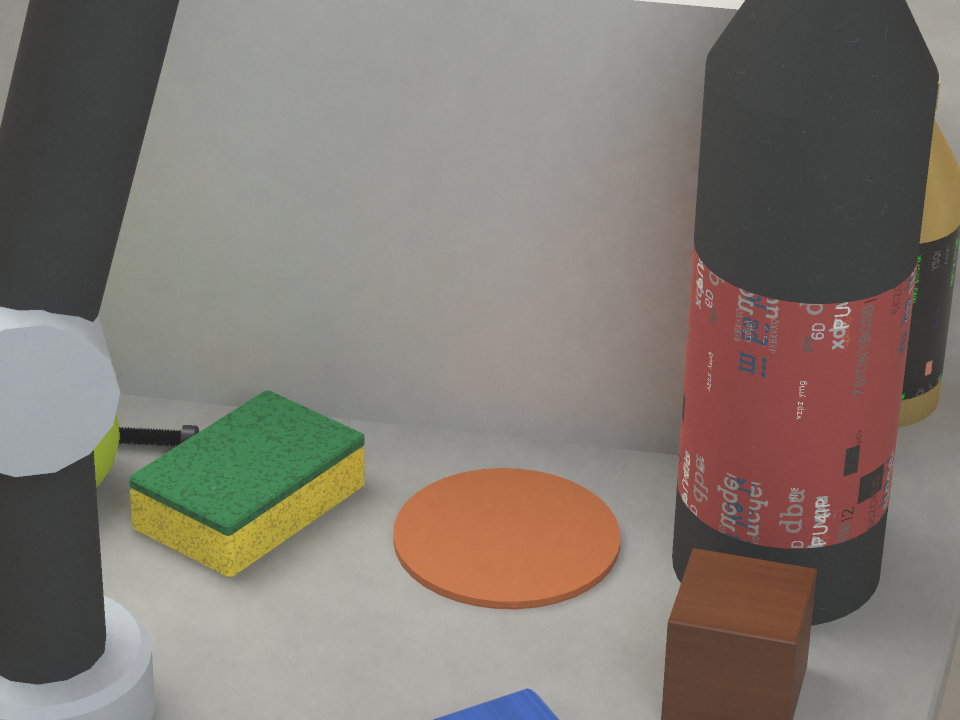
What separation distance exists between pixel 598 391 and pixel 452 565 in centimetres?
11.8

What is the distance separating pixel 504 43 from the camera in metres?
1.15

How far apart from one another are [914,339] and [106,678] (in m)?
0.41

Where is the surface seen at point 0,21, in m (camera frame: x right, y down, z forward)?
(-0.205, -0.144, 1.180)

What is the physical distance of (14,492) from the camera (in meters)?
0.99

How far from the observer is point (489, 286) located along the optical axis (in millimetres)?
1208

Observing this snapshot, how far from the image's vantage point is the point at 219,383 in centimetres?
126.0

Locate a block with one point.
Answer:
(737,639)

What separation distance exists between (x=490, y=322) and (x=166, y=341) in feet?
0.49

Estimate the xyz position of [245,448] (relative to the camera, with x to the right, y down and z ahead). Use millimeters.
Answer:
(-101, 38, 1186)

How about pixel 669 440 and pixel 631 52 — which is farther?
pixel 669 440

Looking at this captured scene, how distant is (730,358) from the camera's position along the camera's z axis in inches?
42.43

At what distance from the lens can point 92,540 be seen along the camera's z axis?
3.361 feet

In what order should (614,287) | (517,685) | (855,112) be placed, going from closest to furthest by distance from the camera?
(855,112), (517,685), (614,287)

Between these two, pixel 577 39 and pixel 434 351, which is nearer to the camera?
pixel 577 39

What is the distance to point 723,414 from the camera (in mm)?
1093

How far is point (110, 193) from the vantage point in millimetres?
941

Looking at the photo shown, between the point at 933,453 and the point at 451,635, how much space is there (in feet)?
0.84

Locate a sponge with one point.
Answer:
[247,482]
